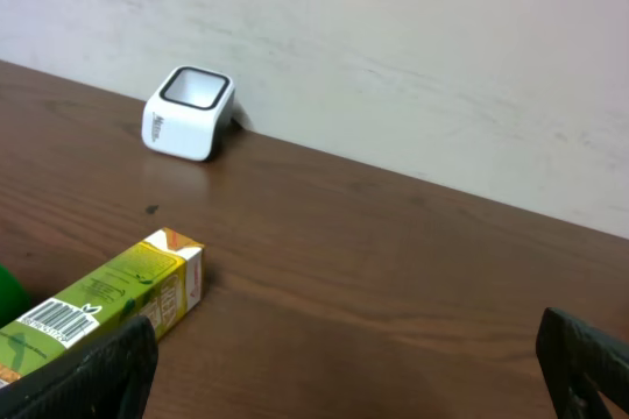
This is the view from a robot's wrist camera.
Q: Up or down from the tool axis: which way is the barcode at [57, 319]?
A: down
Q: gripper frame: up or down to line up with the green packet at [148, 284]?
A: down
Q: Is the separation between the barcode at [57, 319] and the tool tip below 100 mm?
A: nope
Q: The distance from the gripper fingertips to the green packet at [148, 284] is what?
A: 178 mm
